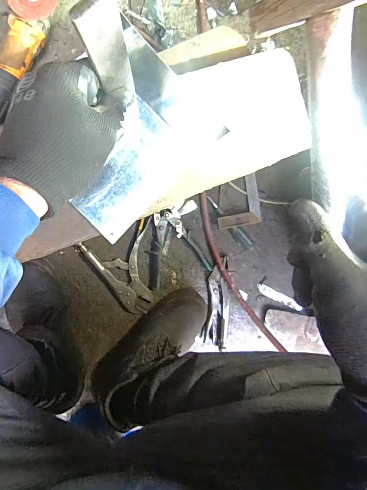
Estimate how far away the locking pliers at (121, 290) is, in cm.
64.1
